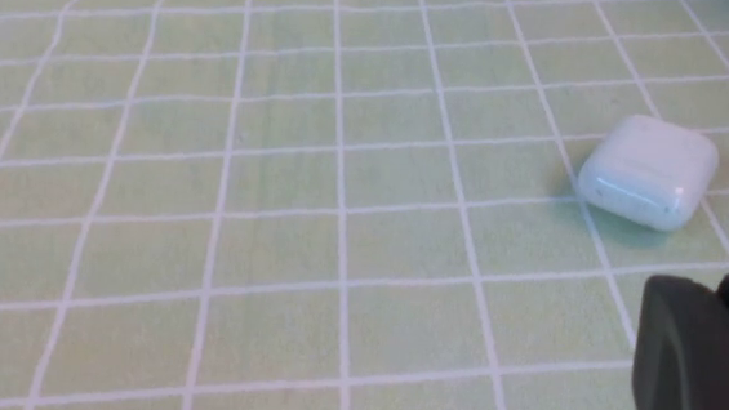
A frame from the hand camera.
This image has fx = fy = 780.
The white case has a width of 4.3 centimetres.
